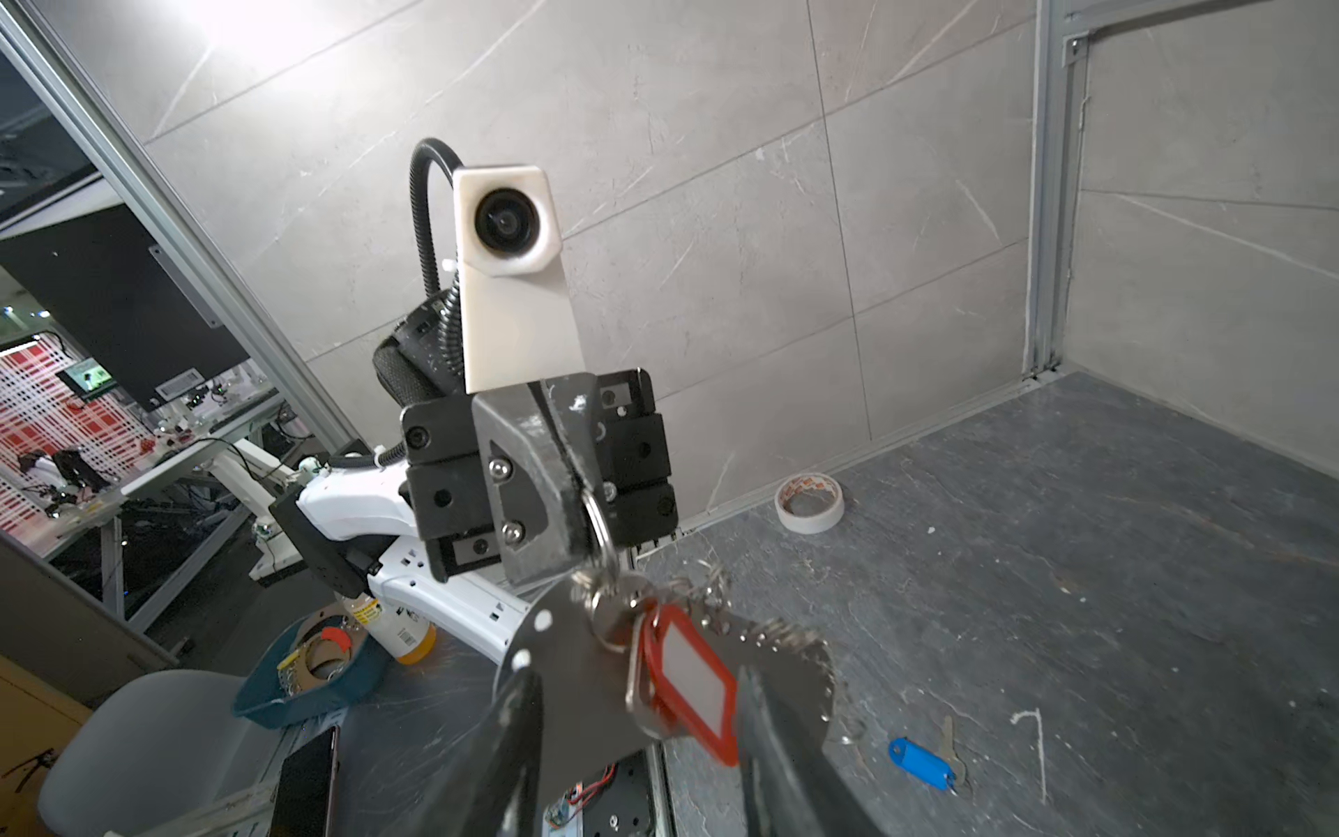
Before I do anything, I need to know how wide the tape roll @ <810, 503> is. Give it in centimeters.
9cm
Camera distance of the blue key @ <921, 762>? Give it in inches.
16in
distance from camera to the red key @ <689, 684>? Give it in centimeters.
10cm
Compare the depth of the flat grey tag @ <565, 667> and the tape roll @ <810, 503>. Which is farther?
The tape roll
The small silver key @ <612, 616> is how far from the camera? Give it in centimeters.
10cm
